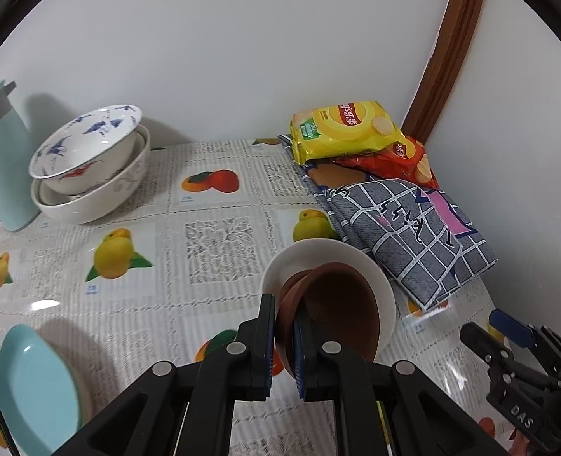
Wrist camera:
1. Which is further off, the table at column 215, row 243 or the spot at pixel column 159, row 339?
the table at column 215, row 243
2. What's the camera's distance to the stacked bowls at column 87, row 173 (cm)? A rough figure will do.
20 cm
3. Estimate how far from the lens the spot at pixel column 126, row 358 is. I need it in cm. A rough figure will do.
16 cm
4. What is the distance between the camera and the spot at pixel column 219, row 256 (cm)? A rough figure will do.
25 cm
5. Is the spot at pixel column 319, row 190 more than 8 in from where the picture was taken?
yes
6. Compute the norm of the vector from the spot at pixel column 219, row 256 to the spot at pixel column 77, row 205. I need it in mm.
178 mm
